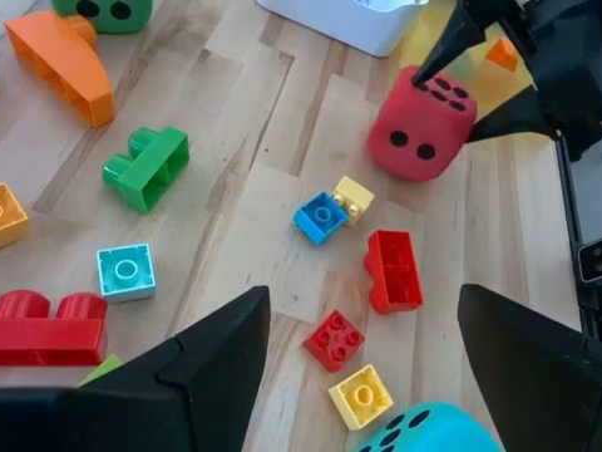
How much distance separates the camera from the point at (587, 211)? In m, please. roughly 1.821m
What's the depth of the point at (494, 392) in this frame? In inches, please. roughly 3.3in
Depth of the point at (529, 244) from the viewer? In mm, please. roughly 423mm
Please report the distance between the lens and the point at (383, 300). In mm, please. roughly 309mm
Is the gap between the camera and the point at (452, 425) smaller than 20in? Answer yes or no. yes
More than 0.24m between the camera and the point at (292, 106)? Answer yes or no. yes
